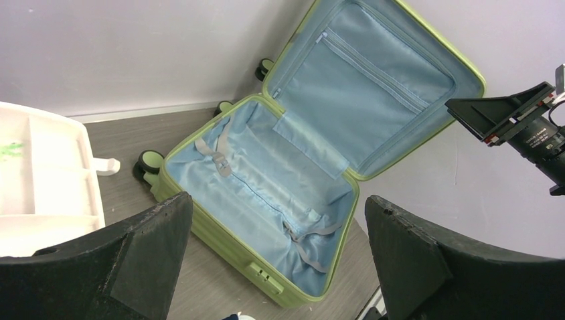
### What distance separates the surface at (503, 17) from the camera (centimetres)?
Around 62.0 centimetres.

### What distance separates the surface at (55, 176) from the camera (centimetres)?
Around 31.9 centimetres.

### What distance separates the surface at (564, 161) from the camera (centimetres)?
Around 40.2 centimetres.

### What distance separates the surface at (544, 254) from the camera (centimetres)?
Around 69.4 centimetres.

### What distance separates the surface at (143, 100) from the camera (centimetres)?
Around 72.0 centimetres.

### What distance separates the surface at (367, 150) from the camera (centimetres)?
Around 80.8 centimetres.

